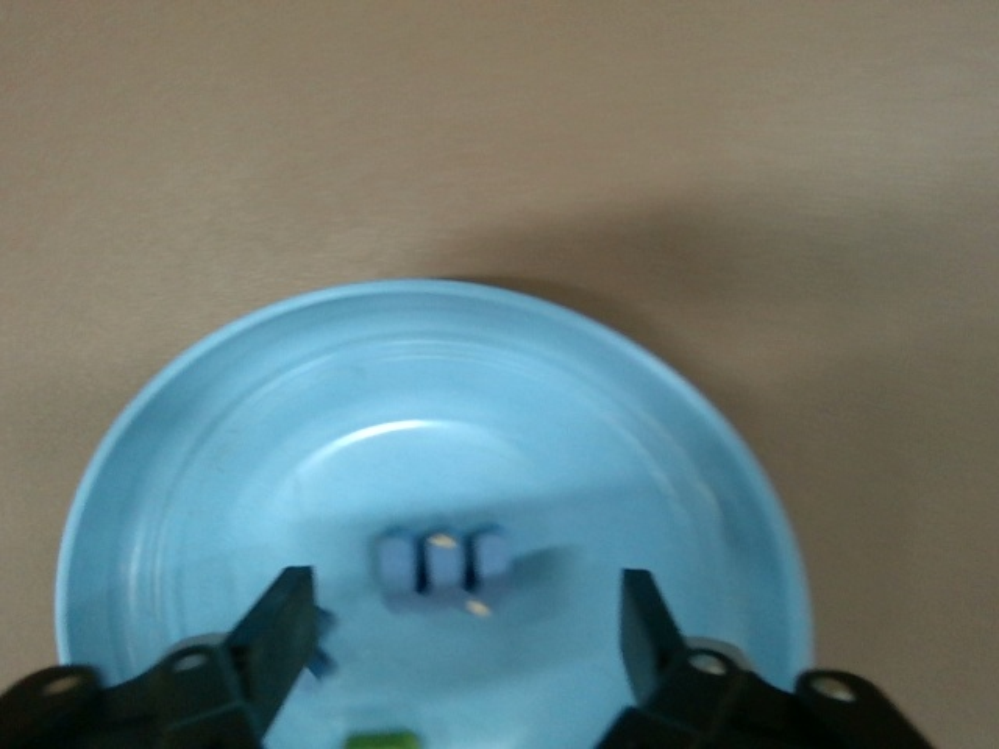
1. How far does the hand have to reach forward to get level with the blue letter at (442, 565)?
0.8 cm
